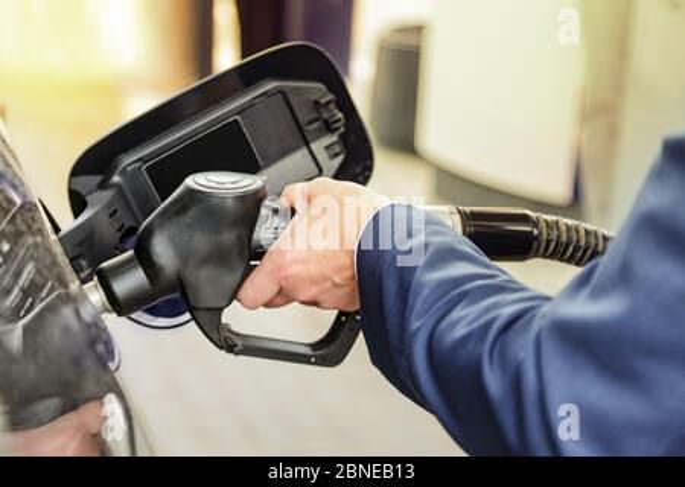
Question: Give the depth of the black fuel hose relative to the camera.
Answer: 122 centimetres.

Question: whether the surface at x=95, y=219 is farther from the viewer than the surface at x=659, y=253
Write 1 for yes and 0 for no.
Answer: 1

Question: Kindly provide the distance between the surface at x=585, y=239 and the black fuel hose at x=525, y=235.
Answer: 5 centimetres.

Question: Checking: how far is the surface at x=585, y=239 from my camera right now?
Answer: 122 centimetres.

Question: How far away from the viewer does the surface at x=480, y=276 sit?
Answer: 107 centimetres.

